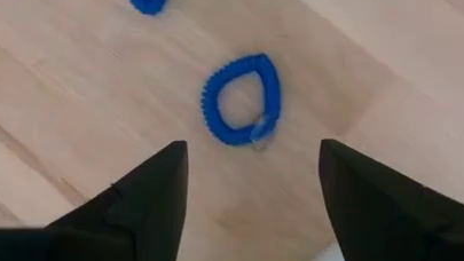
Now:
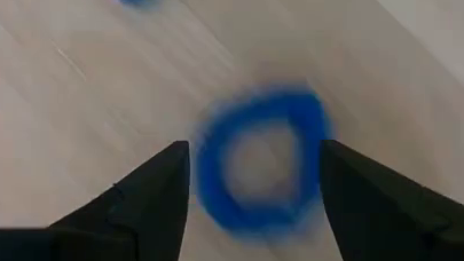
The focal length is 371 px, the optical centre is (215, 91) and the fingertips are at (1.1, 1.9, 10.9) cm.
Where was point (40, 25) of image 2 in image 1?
[96, 36]
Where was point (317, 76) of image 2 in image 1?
[269, 46]
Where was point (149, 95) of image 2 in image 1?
[168, 69]
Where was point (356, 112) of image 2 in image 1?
[294, 64]
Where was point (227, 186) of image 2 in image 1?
[222, 116]
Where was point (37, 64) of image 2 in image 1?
[96, 60]
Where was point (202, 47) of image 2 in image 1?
[197, 36]
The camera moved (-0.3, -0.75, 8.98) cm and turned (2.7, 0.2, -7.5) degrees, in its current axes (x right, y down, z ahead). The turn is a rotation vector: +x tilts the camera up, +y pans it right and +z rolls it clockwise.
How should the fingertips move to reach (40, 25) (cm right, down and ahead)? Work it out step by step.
In image 1: (96, 36)
Lens distortion: small
Without the rotation = (96, 36) rotated by (-2.7, -0.2, 7.5) degrees = (102, 39)
Parallax in x = 102 - 40 = 62 px
Pixels from centre = 102 - 215 = -113 px
Depth = (focal length × move right - pixels from centre × move ahead) / parallax = (371 × (-0.3) - (-113) × 8.98) / 62 = (-111.3 - (-1014.74)) / 62 = 903.44 / 62 = 14.6 cm
Right of the camera = (x - centre x) × depth / focal length = (40 - 215) × 14.6 / 371 = -6.9 cm
Down from the camera = (y - centre y) × depth / focal length = (25 - 91) × 14.6 / 371 = -2.6 cm
Offset = (right, down, depth) - fingertips = (-6.9, -2.6, 14.6) - (1.1, 1.9, 10.9) = (-8.0, -4.5, 3.7) cm
Between the fingers? no
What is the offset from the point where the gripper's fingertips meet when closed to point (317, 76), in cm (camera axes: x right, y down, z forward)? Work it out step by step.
In image 1: (269, 46)
Lens distortion: small
Without the rotation = (269, 46) rotated by (-2.7, -0.2, 7.5) degrees = (272, 71)
Parallax in x = 272 - 317 = -45 px
Pixels from centre = 272 - 215 = 57 px
Depth = (focal length × move right - pixels from centre × move ahead) / parallax = (371 × (-0.3) - 57 × 8.98) / (-45) = (-111.3 - 511.86) / (-45) = -623.16 / (-45) = 13.8 cm
Right of the camera = (x - centre x) × depth / focal length = (317 - 215) × 13.8 / 371 = 3.8 cm
Down from the camera = (y - centre y) × depth / focal length = (76 - 91) × 13.8 / 371 = -0.6 cm
Offset = (right, down, depth) - fingertips = (3.8, -0.6, 13.8) - (1.1, 1.9, 10.9) = (2.7, -2.5, 2.9) cm
Between the fingers? no
